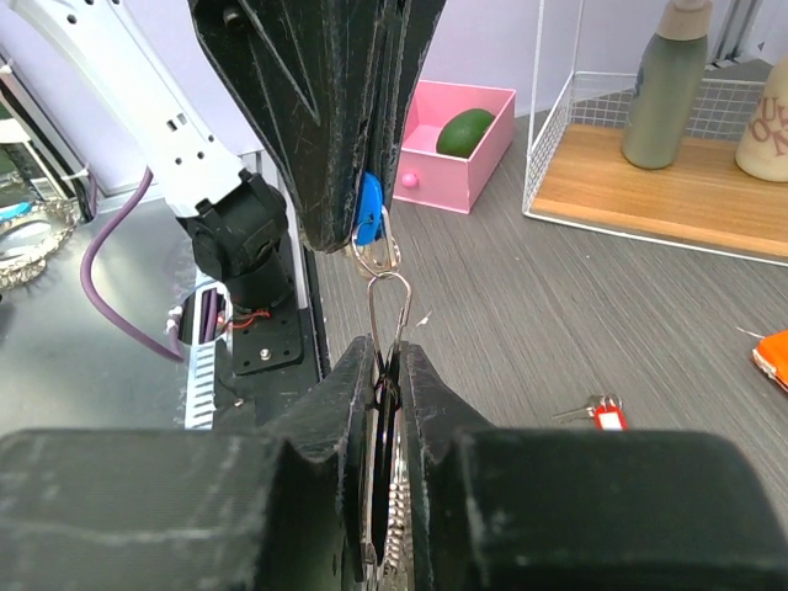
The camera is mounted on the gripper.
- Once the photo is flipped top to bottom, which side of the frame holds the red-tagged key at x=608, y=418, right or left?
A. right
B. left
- A
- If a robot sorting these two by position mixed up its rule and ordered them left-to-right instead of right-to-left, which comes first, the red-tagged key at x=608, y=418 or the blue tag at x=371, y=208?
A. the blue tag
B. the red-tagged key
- A
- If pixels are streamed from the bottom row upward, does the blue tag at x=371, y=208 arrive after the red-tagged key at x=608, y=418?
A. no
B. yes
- B
